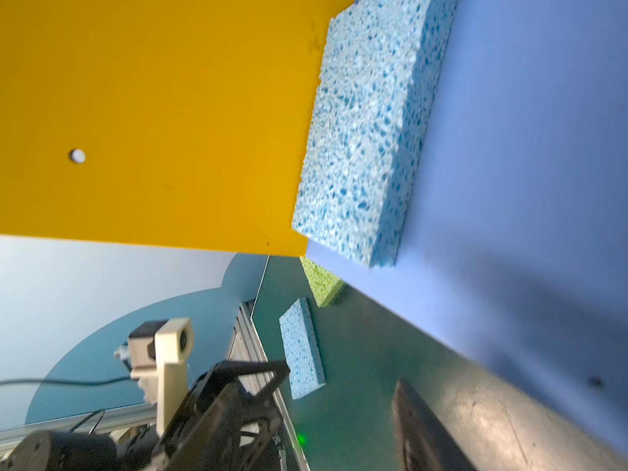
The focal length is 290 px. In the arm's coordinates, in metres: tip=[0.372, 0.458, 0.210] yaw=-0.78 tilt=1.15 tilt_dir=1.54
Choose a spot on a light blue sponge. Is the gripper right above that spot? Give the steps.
Light blue sponge: pixel (387, 37)
Spot straight below the gripper: (408, 379)
Gap right in the image ≈ 0.019 m, ignoring height (the point only appears left of the landing spot because of the viewpoint)
Gap up in the image ≈ 0.141 m
Image right, in the arm's axes = (cos(yaw), sin(yaw)) = (cos(-0.78), sin(-0.78)) = (0.711, -0.703)
Image up, in the arm's axes = (-sin(yaw), cos(yaw)) = (0.703, 0.711)
Move = gap right * image right + gap up * image up = 0.019 * (0.711, -0.703) + 0.141 * (0.703, 0.711) = (0.113, 0.087) m
Goal = tip + move = (0.372, 0.458) + (0.113, 0.087) = (0.485, 0.545) m
Distance to move = sqrt(0.113^2 + 0.087^2) = 0.143 m
Lined up (within 0.02 m)? 0.143 >= 0.02, so no
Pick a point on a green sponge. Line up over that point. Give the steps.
Green sponge: pixel (324, 283)
Spot straight below the gripper: (408, 379)
Gap right in the image ≈ -0.226 m
Gap up in the image ≈ 0.066 m
Image right, in the arm's axes = (cos(yaw), sin(yaw)) = (cos(-0.78), sin(-0.78)) = (0.711, -0.703)
Image up, in the arm's axes = (-sin(yaw), cos(yaw)) = (0.703, 0.711)
Move = gap right * image right + gap up * image up = -0.226 * (0.711, -0.703) + 0.066 * (0.703, 0.711) = (-0.114, 0.206) m
Goal = tip + move = (0.372, 0.458) + (-0.114, 0.206) = (0.258, 0.664) m
Distance to move = sqrt((-0.114)^2 + 0.206^2) = 0.235 m
Already lined up (within 0.02 m)? 0.235 >= 0.02, so no
